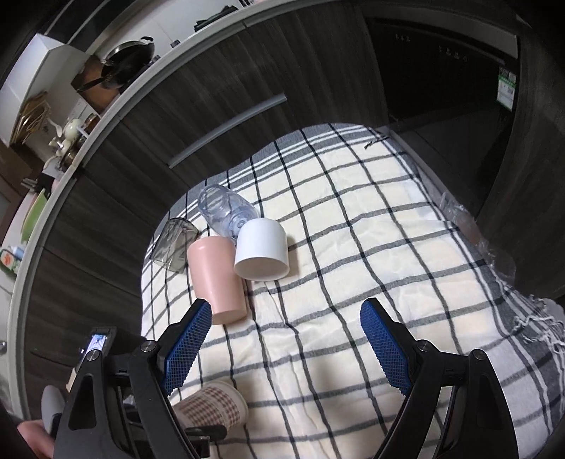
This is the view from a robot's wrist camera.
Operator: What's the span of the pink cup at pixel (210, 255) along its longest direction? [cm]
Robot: 11.8cm
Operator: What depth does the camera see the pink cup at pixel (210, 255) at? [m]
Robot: 0.268m
